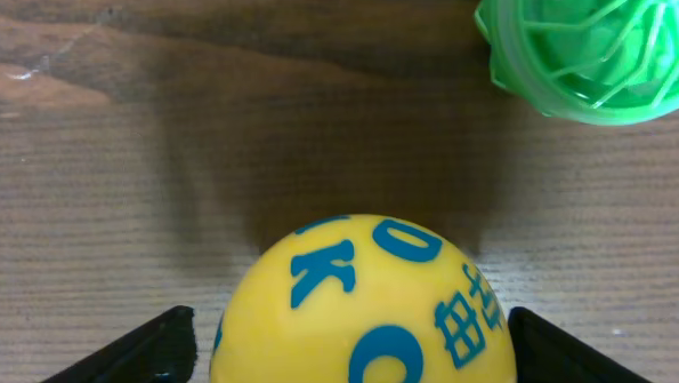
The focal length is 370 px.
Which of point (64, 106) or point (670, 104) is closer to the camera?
point (670, 104)

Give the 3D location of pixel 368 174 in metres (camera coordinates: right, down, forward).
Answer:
(0.008, -0.005, 0.108)

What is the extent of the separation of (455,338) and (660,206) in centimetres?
9.0

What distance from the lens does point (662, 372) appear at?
119 mm

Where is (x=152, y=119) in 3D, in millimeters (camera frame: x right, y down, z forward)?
(-54, -21, 108)

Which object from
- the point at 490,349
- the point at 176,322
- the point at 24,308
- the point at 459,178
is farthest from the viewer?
the point at 24,308

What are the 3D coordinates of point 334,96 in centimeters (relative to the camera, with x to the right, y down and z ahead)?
(-0.1, -2.6, 10.3)

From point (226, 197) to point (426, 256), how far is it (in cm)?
6.9

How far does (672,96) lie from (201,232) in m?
0.123

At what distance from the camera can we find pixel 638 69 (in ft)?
0.235

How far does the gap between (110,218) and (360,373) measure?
10.0 centimetres

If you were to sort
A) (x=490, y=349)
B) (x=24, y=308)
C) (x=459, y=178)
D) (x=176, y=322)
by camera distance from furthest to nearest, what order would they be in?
(x=24, y=308) > (x=459, y=178) > (x=176, y=322) > (x=490, y=349)

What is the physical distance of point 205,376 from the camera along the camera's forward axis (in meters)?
0.131

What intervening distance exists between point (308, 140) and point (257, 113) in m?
0.016

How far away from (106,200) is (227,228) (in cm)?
3.9

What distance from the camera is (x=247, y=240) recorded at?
0.381 feet

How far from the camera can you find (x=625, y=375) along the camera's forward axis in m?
0.061

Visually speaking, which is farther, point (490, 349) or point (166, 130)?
point (166, 130)

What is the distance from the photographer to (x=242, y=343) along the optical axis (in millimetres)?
63

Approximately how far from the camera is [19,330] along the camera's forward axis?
5.12 inches

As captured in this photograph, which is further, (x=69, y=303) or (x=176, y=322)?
(x=69, y=303)

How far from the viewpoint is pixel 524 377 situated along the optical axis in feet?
0.285

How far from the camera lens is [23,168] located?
115 millimetres
